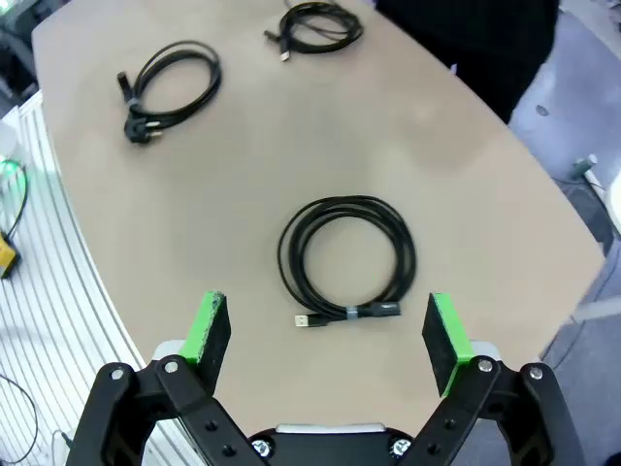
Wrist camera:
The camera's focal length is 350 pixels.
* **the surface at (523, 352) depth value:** 37.6 cm
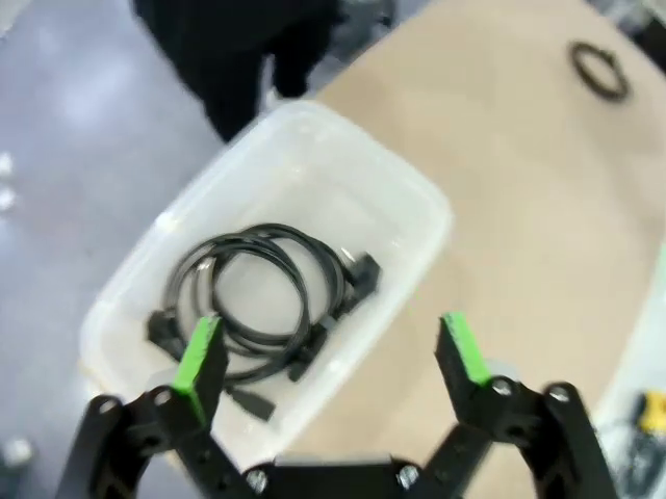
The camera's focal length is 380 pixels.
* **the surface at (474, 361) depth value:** 11.1 cm
